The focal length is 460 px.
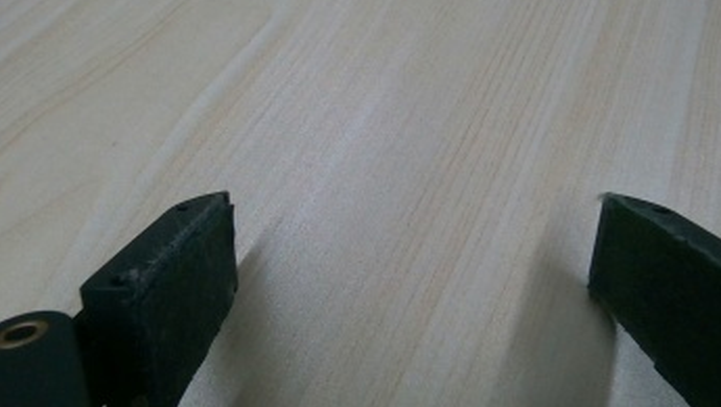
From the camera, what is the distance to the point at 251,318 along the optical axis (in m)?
0.100

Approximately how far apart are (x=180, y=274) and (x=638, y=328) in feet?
0.252

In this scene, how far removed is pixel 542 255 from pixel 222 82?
9.8cm

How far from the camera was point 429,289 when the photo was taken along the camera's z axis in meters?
0.102

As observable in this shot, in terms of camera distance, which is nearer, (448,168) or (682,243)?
(682,243)

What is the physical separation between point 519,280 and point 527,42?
7.6cm

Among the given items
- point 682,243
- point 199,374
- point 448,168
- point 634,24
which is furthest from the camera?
point 634,24

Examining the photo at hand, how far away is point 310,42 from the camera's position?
13.7cm

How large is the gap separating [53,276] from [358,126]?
81 mm

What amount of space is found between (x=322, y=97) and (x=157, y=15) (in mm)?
64

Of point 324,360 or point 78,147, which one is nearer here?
point 324,360

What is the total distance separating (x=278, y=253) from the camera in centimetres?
10.7

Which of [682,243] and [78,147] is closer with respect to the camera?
[682,243]

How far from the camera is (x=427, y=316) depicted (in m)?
0.099

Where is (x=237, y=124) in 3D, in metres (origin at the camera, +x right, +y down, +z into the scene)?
(-0.033, -0.022, 0.124)

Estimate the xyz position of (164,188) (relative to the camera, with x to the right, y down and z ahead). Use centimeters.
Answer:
(-4.9, -0.4, 11.5)

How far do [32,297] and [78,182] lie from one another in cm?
2.9

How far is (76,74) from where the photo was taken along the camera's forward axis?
0.133 m

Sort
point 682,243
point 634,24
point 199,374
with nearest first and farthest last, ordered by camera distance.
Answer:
1. point 682,243
2. point 199,374
3. point 634,24

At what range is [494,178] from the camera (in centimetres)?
11.4

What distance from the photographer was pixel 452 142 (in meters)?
0.119

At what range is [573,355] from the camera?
95 millimetres

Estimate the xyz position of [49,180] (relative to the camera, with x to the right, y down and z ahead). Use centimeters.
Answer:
(-7.9, -0.6, 11.7)
